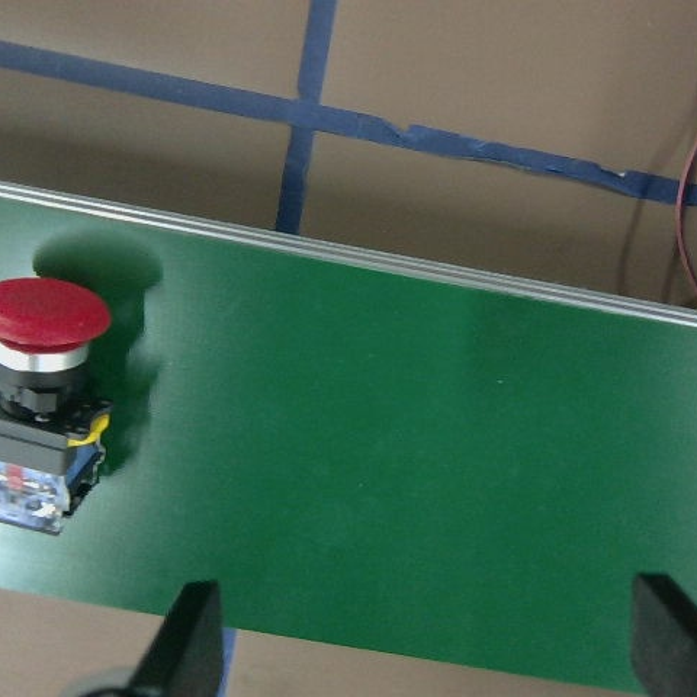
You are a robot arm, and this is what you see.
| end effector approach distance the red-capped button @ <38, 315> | 5 cm |
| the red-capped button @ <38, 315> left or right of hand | Left |
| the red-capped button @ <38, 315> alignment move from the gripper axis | 11 cm left; 6 cm up |
